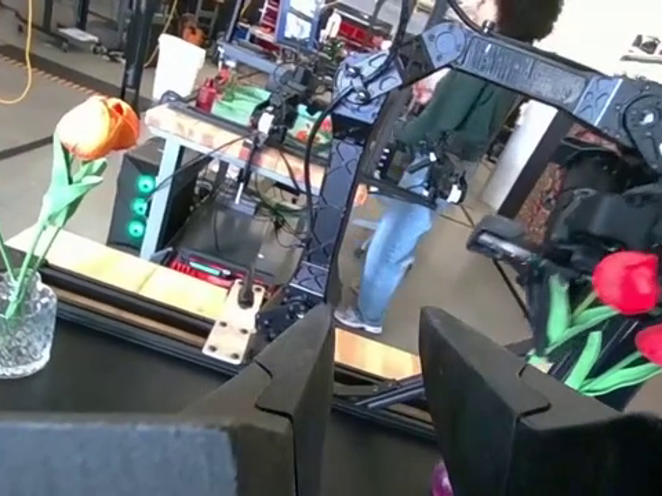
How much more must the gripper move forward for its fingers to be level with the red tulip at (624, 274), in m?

roughly 0.230 m

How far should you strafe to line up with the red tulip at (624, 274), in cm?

right: 21.5 cm

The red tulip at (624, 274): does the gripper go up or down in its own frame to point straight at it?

down

